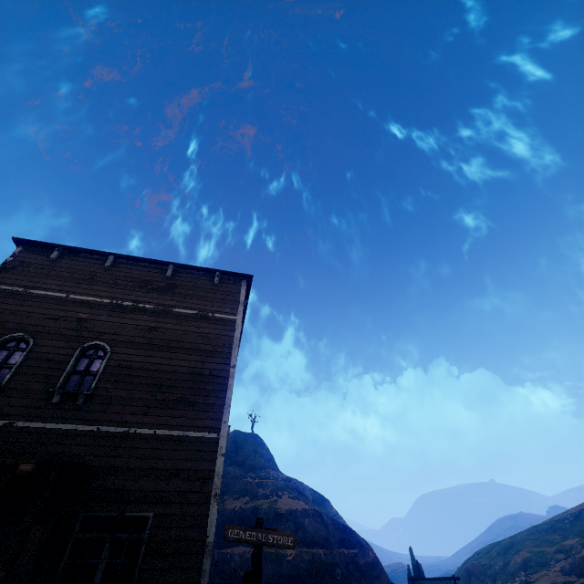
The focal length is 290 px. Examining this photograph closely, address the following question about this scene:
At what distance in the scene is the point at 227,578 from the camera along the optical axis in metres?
18.5

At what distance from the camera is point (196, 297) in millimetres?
10695

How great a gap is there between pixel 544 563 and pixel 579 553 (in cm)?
701

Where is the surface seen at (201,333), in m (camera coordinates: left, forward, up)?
(3.02, 9.72, -1.38)

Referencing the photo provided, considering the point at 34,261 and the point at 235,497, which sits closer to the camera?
the point at 34,261

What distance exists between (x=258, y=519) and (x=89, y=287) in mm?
8740

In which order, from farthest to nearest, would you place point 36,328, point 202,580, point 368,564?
point 368,564
point 36,328
point 202,580

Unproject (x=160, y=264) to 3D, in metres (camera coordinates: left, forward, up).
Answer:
(5.10, 11.30, 1.08)

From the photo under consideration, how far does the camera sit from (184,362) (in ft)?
29.1

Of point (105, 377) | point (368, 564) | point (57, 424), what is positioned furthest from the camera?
point (368, 564)

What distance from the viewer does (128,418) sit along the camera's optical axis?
7473mm

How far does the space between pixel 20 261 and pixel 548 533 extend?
6660 centimetres

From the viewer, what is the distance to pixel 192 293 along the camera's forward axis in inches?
425

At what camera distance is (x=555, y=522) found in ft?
143

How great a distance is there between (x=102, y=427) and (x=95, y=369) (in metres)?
6.62

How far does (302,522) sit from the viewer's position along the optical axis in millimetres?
25500

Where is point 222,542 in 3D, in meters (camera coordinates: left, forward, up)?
(5.69, 23.78, -20.40)

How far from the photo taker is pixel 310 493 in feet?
141

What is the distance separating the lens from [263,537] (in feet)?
21.2

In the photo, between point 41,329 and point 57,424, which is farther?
point 41,329

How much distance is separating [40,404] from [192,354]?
3751 millimetres

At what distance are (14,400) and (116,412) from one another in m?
2.38

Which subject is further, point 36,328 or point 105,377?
point 36,328
